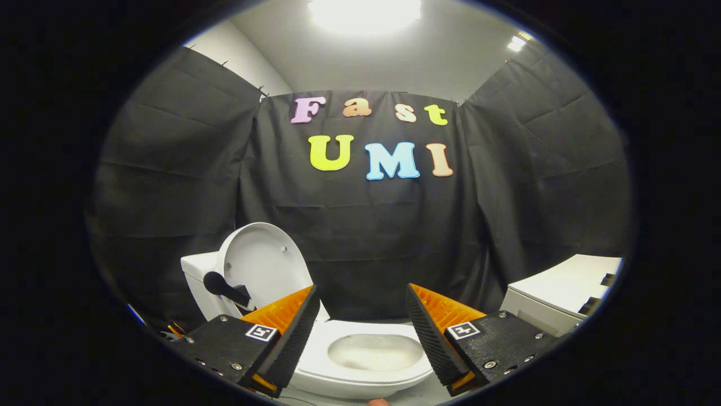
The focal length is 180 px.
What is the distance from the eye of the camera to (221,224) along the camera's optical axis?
0.858 m

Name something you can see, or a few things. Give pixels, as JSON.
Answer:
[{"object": "white tank", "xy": [198, 270]}, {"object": "seat", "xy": [366, 372]}, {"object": "open bowl", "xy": [376, 351]}]

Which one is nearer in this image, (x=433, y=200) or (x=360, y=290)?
(x=360, y=290)

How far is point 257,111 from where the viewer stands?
1.161 m

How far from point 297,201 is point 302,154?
41.9cm

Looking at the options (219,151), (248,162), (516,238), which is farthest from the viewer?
(248,162)

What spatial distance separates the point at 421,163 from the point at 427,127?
449 millimetres

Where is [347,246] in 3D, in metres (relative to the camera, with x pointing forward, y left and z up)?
(1.181, 0.122, -0.272)

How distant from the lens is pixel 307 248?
3.786ft

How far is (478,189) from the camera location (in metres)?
1.132

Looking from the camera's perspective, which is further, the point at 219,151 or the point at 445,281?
the point at 445,281

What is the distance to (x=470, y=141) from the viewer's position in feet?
4.112

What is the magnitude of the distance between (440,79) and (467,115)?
1.127 metres

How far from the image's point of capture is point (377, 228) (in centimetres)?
122.5

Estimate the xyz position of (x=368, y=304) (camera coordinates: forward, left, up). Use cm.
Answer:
(113.0, -1.1, -74.6)

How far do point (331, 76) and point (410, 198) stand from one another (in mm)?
2597

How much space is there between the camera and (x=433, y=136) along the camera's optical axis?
4.626 feet

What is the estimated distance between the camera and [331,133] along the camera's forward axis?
1.370 meters
